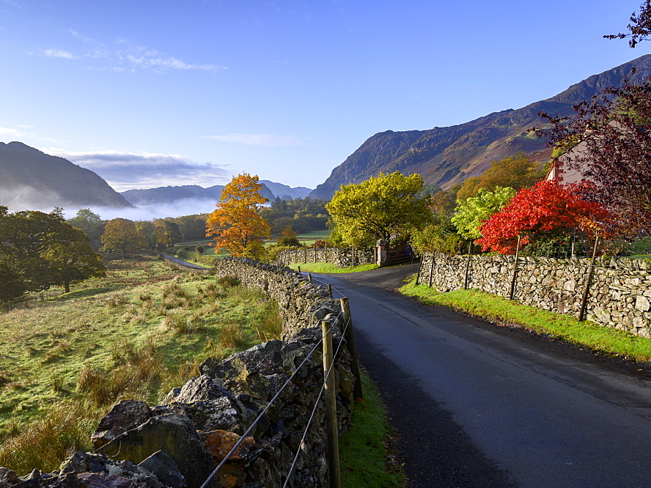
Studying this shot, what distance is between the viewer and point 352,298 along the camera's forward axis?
880 inches

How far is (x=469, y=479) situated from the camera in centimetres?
538

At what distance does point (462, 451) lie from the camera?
6.10 metres

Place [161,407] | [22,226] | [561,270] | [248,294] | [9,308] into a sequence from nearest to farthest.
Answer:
1. [161,407]
2. [561,270]
3. [248,294]
4. [9,308]
5. [22,226]

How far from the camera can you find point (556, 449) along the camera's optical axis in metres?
6.03

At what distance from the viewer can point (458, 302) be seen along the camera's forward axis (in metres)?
19.0

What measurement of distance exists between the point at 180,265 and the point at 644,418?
243ft

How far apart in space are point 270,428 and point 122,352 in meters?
11.8

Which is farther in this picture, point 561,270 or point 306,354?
point 561,270

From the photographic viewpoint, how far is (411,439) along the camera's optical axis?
261 inches

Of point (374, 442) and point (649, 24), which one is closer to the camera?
point (374, 442)

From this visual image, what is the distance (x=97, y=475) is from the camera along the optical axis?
2.15 metres

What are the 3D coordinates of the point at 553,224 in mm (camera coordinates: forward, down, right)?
(17783, -881, 10348)

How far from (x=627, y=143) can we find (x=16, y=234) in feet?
166

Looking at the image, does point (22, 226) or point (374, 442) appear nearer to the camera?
point (374, 442)

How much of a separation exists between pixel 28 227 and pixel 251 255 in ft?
84.5

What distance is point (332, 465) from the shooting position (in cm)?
461

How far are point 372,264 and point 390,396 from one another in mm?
33159

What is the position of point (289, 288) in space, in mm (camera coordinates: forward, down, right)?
(16039, 1855, -1495)

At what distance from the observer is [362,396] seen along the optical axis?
26.1 ft

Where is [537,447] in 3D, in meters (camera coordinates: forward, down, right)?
(6.11, 3.18, 3.30)

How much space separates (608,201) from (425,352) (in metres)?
6.70

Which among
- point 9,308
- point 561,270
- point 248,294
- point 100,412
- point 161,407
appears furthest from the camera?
point 9,308
